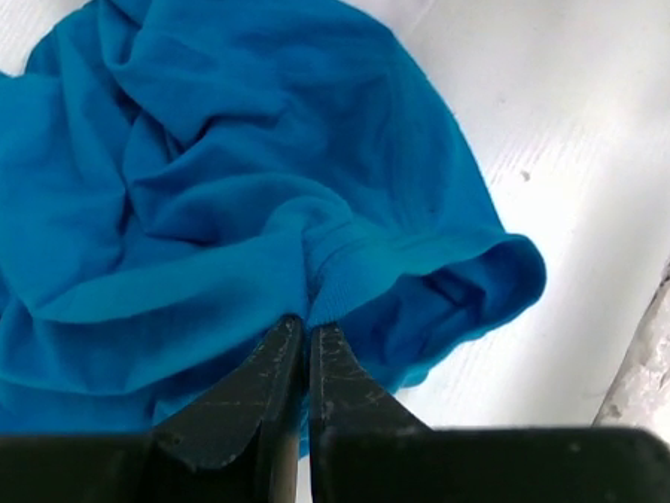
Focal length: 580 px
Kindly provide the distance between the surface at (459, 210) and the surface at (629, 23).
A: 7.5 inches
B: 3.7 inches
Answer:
A
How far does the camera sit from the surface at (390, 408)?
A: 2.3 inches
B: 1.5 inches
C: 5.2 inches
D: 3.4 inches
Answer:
D
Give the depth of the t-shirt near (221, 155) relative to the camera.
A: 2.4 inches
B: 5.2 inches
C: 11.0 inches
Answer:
C
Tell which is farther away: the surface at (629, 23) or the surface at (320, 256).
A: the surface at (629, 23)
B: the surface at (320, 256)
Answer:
A
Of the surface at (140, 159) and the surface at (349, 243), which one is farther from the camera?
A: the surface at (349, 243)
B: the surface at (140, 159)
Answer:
B
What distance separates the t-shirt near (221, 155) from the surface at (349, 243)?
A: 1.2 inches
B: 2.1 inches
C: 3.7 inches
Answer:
C
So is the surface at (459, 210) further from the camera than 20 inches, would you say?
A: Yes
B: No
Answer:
B
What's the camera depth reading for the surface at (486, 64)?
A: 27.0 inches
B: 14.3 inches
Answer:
B
